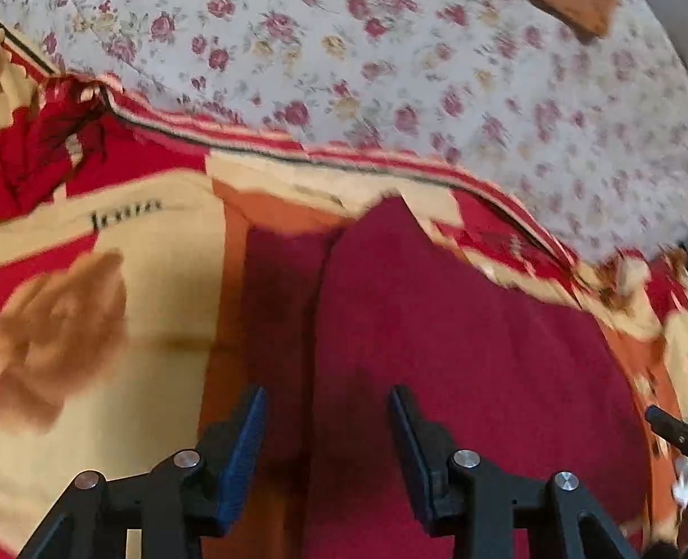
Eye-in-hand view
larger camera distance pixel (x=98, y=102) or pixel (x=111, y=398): Pixel (x=98, y=102)
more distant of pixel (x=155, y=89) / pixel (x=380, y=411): Pixel (x=155, y=89)
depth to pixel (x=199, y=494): 6.5 centimetres
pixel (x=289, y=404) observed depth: 14.9 centimetres
